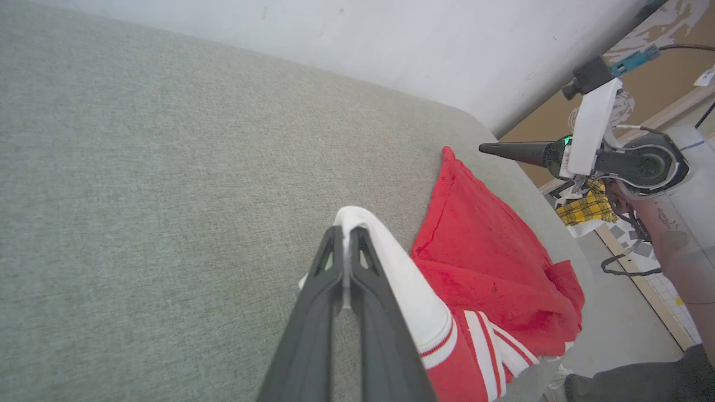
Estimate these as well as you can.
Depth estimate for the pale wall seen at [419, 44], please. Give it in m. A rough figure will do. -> 0.61
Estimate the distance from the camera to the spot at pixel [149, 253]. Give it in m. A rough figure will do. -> 0.15
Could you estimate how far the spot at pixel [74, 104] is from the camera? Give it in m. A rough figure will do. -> 0.17
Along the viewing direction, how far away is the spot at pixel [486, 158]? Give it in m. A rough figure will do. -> 0.48
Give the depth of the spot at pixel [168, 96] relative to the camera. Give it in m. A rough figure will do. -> 0.22
